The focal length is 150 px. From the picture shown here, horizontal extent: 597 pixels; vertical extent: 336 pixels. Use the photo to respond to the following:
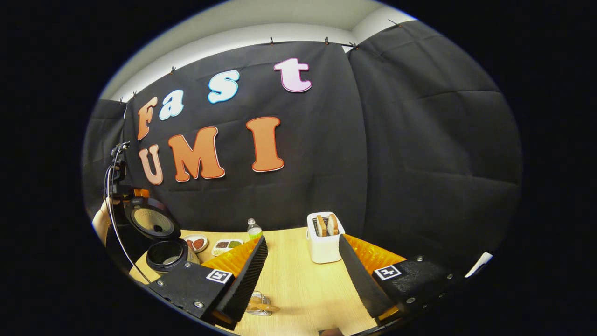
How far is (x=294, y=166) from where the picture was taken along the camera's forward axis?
75.8cm

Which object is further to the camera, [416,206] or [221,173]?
[221,173]

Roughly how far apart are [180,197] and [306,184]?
2.672 feet

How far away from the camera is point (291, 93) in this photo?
681 millimetres

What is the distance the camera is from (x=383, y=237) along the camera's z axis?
69.7cm

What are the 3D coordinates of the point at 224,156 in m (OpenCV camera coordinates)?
(-0.395, -0.090, 0.711)

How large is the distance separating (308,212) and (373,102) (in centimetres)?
79.1

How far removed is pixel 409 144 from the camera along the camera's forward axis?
1.725 feet

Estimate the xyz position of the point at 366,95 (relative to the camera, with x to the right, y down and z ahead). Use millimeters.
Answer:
(389, -496, 695)

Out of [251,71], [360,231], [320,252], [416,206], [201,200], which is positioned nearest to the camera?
[320,252]

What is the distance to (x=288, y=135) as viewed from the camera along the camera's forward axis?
28.49 inches

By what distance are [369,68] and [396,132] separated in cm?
47.0

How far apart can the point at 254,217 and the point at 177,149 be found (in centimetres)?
66.8

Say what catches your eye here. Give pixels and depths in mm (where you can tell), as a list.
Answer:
- toaster [325,241]: 429 mm
- rice cooker [164,242]
- chopstick holder [259,304]

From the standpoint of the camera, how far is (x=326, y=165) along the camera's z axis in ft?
2.530

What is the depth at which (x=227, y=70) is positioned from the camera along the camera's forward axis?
606 mm

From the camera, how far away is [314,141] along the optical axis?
2.433 ft

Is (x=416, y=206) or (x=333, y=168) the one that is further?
(x=333, y=168)
